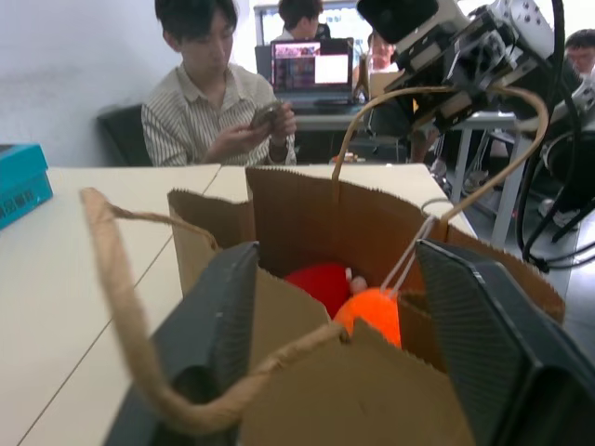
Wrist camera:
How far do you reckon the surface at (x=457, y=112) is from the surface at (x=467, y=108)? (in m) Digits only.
0.006

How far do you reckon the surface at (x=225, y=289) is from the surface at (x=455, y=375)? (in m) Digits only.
0.053

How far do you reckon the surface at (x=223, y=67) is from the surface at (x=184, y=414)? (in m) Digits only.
0.972

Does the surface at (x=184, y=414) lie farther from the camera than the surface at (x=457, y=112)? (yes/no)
no

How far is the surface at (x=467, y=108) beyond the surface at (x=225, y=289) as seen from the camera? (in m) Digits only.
0.165

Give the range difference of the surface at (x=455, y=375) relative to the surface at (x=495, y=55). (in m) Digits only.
-0.152

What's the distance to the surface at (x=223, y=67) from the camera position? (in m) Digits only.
0.917

